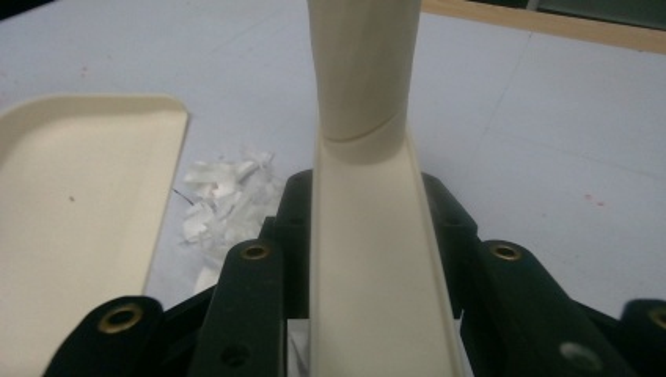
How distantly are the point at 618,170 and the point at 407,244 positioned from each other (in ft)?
0.599

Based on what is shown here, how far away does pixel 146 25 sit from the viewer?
34.8 centimetres

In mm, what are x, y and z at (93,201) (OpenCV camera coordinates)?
(-136, 7, 193)

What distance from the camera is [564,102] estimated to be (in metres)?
0.231

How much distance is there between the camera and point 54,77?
11.33 inches

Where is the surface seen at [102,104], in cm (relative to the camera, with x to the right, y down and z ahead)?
(-17.1, -6.4, 25.3)

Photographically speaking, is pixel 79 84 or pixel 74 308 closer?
pixel 74 308

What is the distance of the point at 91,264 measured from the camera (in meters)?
0.166

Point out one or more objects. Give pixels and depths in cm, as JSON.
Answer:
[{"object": "brush", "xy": [369, 228], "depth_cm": 8.1}, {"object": "dustpan", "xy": [69, 206], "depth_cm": 19.2}, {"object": "scraps", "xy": [228, 195], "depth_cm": 19.1}]

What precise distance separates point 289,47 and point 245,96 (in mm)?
78

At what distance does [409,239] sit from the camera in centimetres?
7.9

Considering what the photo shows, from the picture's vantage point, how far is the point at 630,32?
1.080 ft

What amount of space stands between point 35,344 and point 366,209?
157 millimetres

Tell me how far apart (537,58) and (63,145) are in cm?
35.5

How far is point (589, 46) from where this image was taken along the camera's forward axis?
0.277 m

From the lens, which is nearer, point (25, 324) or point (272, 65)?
point (25, 324)

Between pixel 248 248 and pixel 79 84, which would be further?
pixel 79 84

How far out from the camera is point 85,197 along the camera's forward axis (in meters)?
0.196
